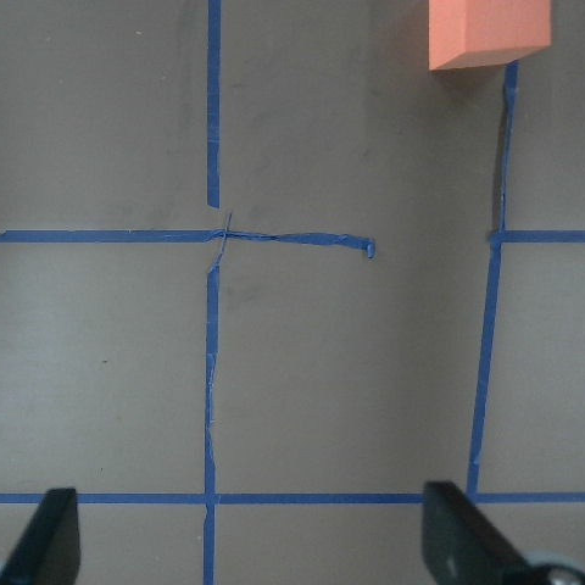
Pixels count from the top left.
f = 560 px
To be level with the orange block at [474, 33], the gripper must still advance 0.249 metres.
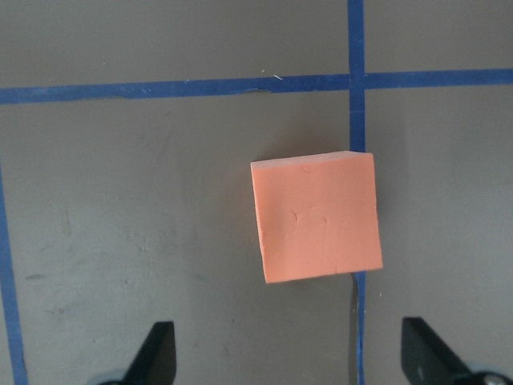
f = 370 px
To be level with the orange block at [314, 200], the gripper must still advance 0.029 metres.
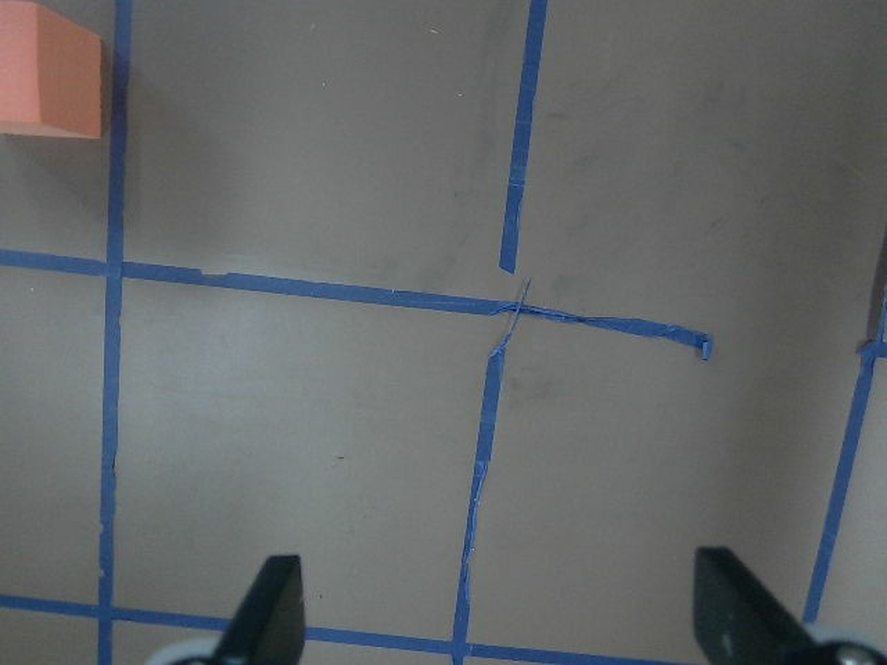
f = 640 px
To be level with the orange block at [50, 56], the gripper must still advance 0.196 metres.
